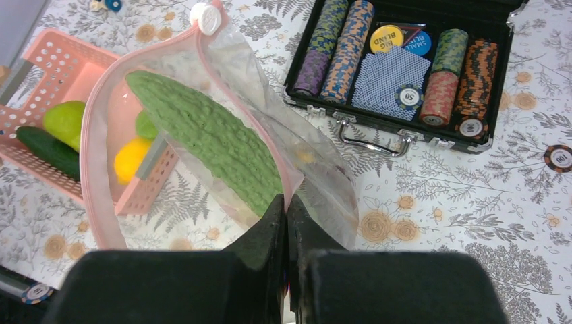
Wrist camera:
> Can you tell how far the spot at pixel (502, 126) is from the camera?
42.2 cm.
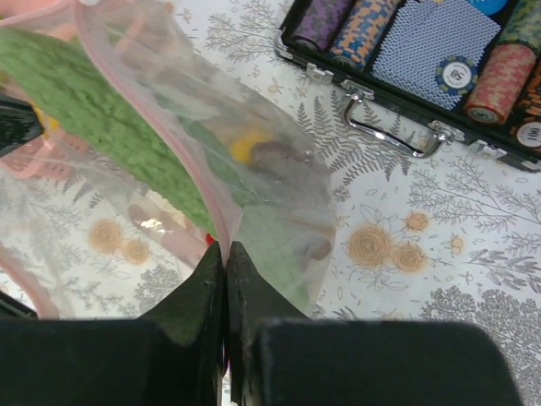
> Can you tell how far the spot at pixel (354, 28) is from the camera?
40.8 cm.
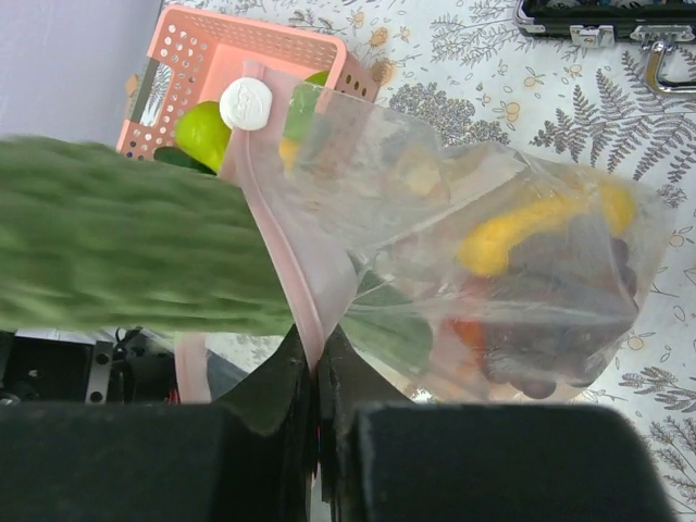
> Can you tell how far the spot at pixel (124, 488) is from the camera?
2.9 cm.
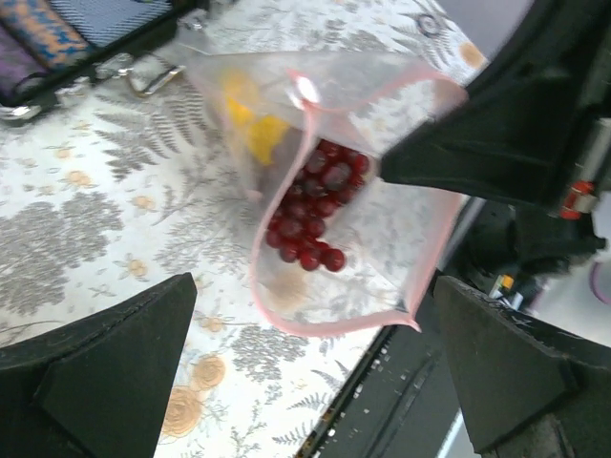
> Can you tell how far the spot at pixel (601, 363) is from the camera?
7.0 cm.
